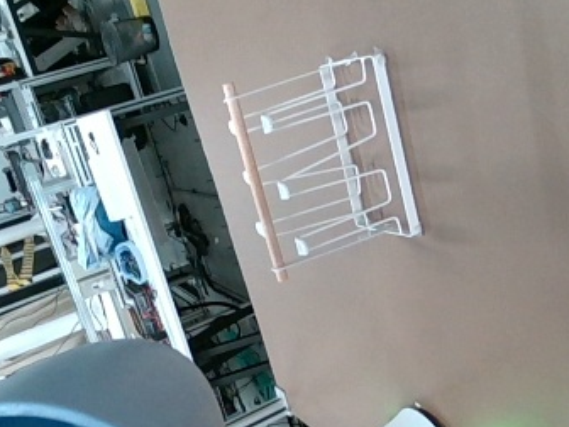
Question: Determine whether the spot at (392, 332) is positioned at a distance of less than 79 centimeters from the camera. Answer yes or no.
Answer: no

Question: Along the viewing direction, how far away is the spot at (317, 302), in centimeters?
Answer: Somewhere near 121.7 centimeters.

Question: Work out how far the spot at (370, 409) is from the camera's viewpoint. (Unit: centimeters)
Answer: Roughly 115.3 centimeters.

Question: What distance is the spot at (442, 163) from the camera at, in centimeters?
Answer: Depth: 74.9 centimeters.

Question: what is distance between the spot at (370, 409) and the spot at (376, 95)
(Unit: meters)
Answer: About 0.595 meters.

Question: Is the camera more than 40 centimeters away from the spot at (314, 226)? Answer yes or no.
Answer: yes

